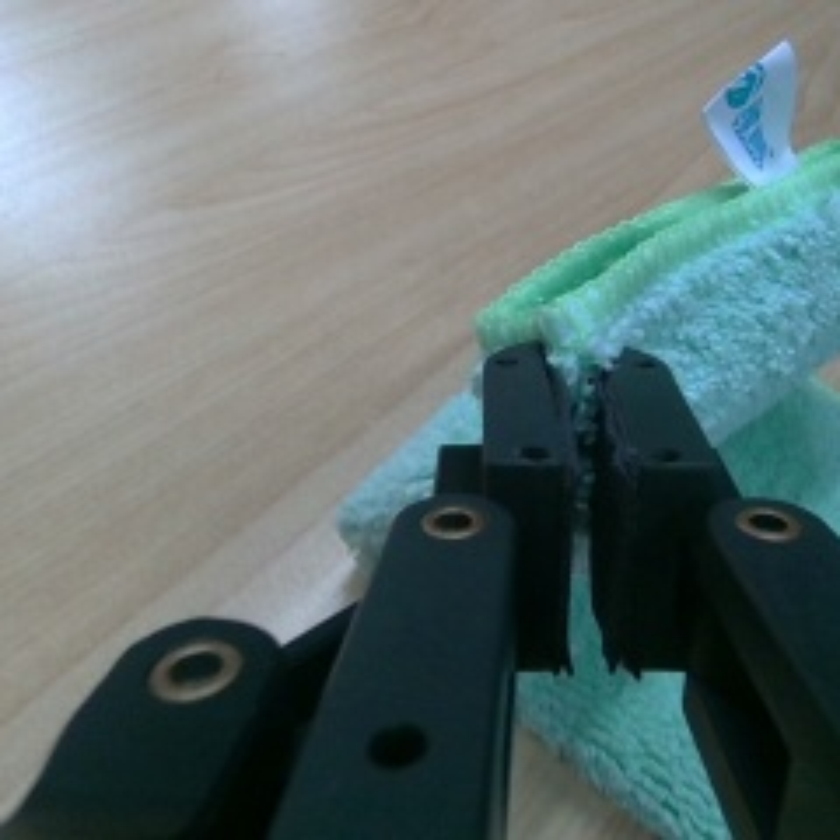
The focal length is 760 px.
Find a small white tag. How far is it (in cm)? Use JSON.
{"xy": [750, 110], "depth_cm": 12.0}
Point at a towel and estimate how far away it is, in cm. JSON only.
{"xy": [747, 278], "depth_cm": 11.5}
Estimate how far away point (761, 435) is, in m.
0.206
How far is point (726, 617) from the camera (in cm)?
6.8
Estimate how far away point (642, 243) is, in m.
0.111
